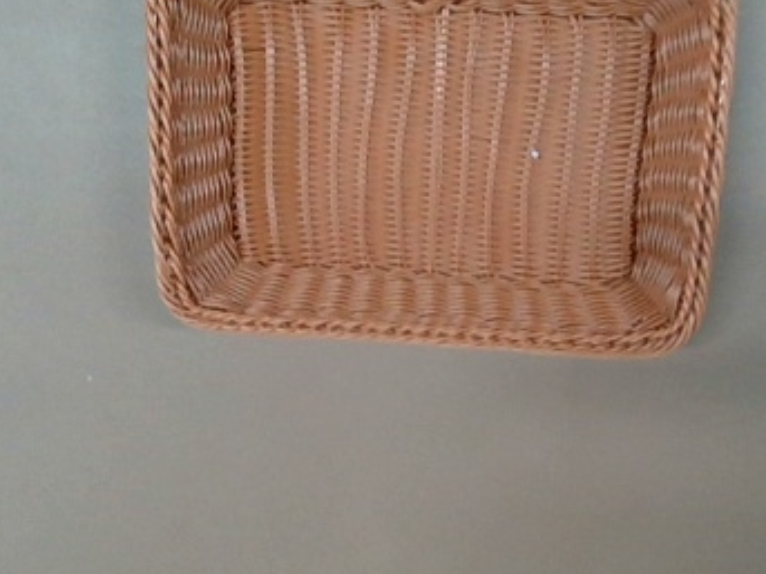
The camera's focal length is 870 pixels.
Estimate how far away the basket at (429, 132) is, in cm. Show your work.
Real size ≈ 34.5 cm
Edges: (149, 120), (722, 152)
Size in pixels = √((722 - 149)² + (152 - 120)²) = 574 px
Depth = focal length × real size / size in pixels = 870 × 34.5 / 574 = 52.3 cm
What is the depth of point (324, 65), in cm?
56.5
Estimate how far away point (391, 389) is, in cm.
61.8
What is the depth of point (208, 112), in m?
0.556
